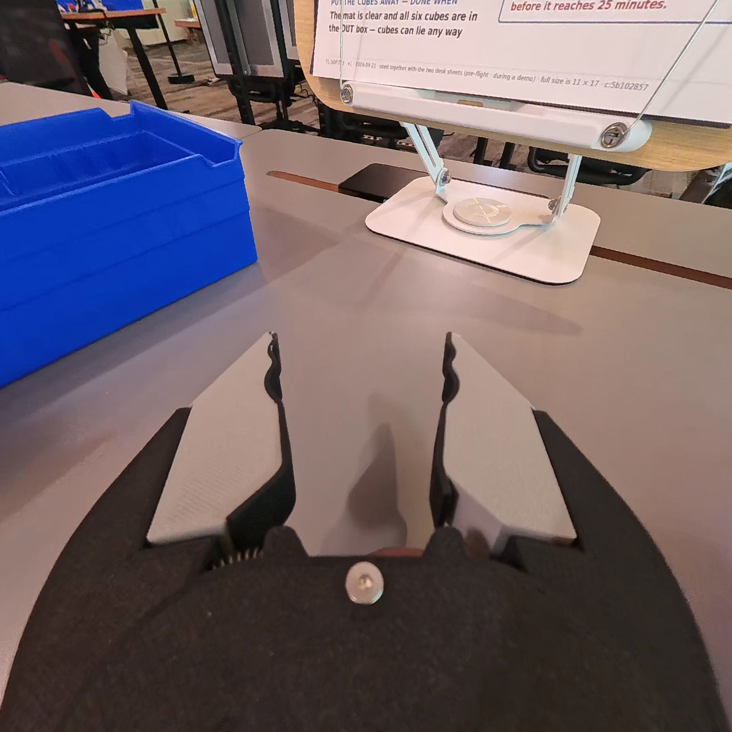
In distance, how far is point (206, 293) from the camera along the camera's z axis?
288 mm

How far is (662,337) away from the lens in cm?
24.4

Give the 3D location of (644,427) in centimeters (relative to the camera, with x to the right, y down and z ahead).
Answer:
(16.9, 3.7, 19.7)

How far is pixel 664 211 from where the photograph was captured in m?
0.367

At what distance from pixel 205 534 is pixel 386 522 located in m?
0.122

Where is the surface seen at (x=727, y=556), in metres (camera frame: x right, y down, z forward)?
(0.169, 0.090, 0.154)

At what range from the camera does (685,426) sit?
0.648 ft

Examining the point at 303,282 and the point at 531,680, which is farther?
the point at 303,282

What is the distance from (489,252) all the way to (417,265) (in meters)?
0.073

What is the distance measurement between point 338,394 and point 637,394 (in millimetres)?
197

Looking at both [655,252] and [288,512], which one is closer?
[288,512]

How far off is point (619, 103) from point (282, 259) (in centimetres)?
26.9

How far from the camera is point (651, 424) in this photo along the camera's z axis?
19.8 centimetres

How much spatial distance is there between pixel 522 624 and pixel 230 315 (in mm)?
274

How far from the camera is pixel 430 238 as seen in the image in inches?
13.19

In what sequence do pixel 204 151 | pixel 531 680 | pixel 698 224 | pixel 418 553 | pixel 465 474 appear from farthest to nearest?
pixel 698 224, pixel 204 151, pixel 418 553, pixel 465 474, pixel 531 680

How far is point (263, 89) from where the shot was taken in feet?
7.639

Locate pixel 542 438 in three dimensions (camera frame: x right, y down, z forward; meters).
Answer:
(0.044, 0.018, 0.081)

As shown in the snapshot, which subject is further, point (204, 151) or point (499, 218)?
point (499, 218)

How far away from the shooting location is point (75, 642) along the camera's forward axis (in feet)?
0.152

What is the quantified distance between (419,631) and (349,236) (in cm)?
35.2

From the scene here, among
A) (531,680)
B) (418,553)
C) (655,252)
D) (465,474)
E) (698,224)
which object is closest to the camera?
(531,680)

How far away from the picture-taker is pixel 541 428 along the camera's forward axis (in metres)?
0.085
